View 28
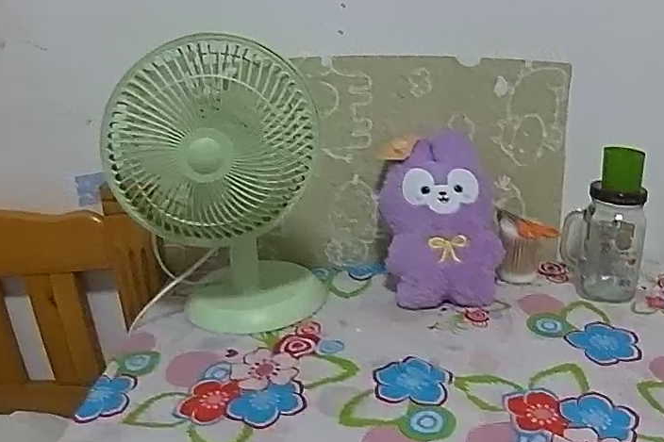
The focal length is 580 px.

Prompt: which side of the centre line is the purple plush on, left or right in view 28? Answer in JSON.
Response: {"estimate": "right"}

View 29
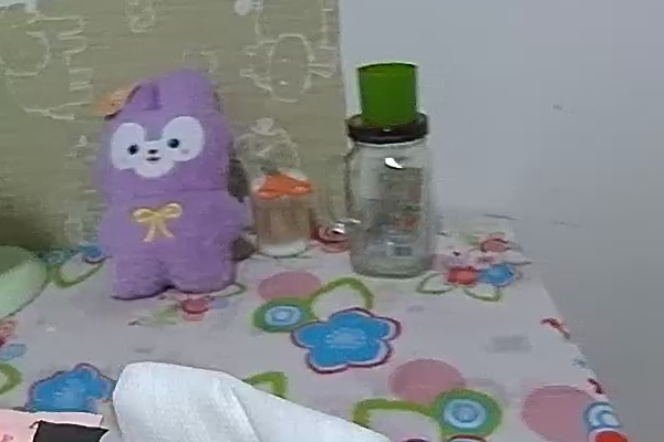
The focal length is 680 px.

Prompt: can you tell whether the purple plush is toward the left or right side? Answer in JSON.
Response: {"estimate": "left"}

